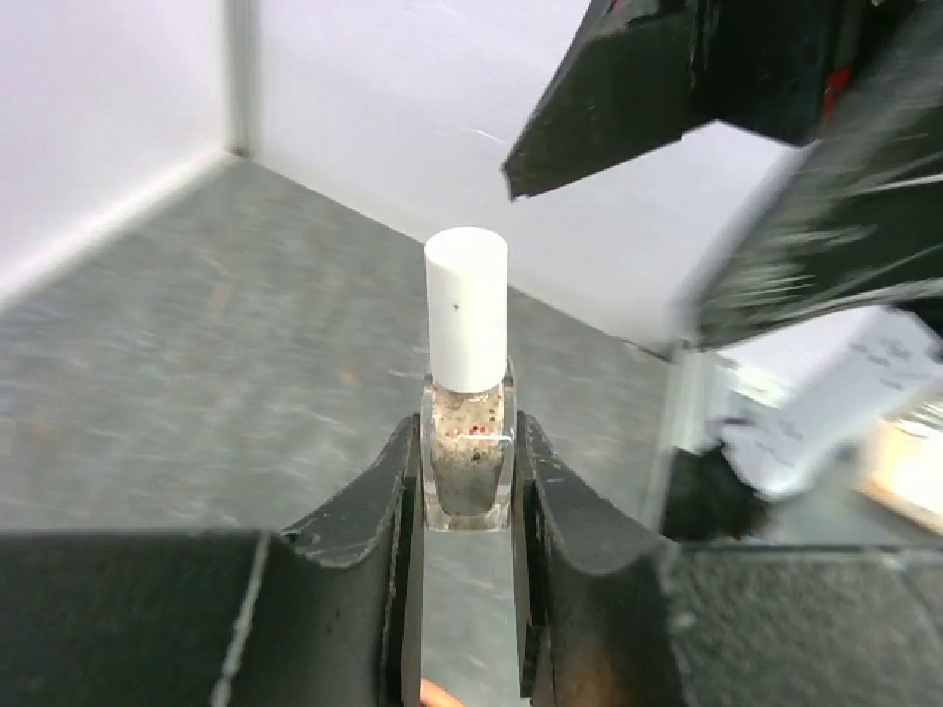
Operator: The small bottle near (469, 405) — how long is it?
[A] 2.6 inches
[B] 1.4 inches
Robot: A
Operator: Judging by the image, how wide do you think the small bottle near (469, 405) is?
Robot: 0.7 inches
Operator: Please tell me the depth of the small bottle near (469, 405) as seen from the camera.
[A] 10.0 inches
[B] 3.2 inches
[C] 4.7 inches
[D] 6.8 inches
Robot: C
